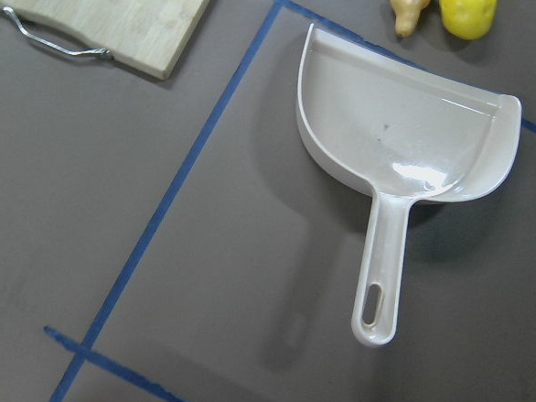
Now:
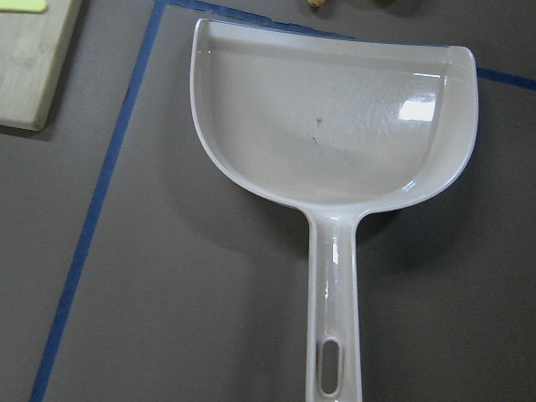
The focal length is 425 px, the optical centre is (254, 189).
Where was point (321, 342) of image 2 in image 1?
[369, 283]
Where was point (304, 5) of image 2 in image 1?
[391, 34]
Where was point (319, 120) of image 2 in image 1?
[386, 126]
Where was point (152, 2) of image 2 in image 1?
[271, 1]
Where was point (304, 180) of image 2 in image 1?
[364, 170]
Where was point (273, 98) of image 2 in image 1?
[353, 100]
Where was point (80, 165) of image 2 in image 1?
[189, 114]
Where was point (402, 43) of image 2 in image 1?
[464, 83]
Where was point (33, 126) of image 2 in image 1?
[161, 75]
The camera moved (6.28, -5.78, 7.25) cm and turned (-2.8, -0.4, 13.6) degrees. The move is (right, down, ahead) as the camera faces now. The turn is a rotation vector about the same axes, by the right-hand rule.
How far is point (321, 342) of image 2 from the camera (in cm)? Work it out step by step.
In image 1: (369, 283)
Lens distortion: small
With the camera's turn undone = (369, 283) rotated by (2.8, 0.4, -13.6) degrees = (388, 232)
Shift in y = 232 - 342 = -110 px
Pixels from centre = 232 - 189 = 43 px
Depth = (focal length * move down - pixels from centre * move ahead) / shift = (425 * (-5.78) - 43 * 7.25) / (-110) = (-2456.5 - 311.75) / (-110) = -2768.25 / (-110) = 25.2 cm
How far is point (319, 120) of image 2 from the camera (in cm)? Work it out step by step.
In image 1: (386, 126)
Lens distortion: small
With the camera's turn undone = (386, 126) rotated by (2.8, 0.4, -13.6) degrees = (369, 75)
Shift in x = 369 - 319 = 50 px
Pixels from centre = 369 - 254 = 115 px
Depth = (focal length * move right - pixels from centre * move ahead) / shift = (425 * 6.28 - 115 * 7.25) / 50 = (2669 - 833.75) / 50 = 1835.25 / 50 = 36.7 cm
